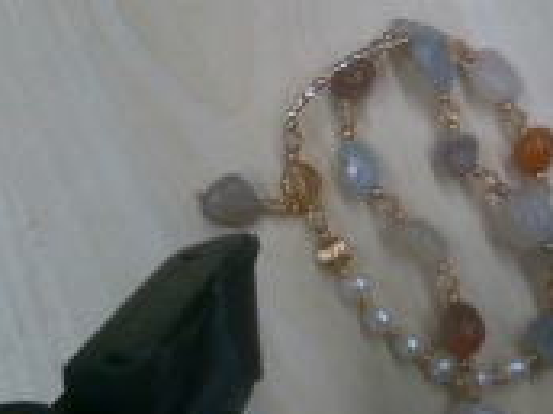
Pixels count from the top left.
Query: Say the depth of point (120, 46). Report lengths in cm. Leave out the unit.
Result: 14.2
Query: Is the pale wooden table at (62, 40) further back in the scene than point (114, 412)? Return a boolean.
Result: True
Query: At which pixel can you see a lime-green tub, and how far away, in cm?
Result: No lime-green tub in this image.
Query: How far apart are point (384, 85) and point (544, 389) in real space, point to point? Report lengths in cm. Leave out the unit.
Result: 6.4
